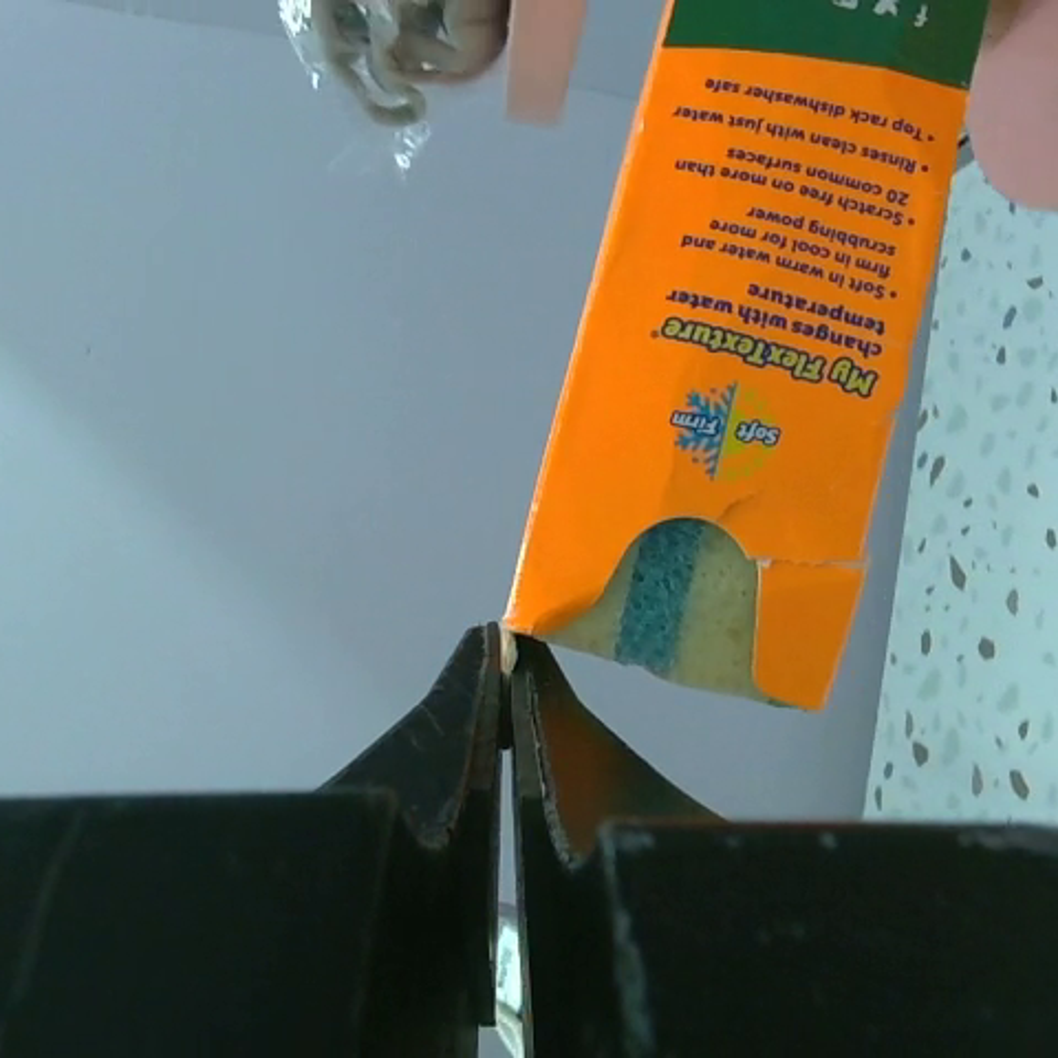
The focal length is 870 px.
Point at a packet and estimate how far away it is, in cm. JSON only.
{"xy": [770, 247], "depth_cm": 12.2}
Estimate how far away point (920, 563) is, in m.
0.673
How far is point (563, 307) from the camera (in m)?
0.736
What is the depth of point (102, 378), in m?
0.728
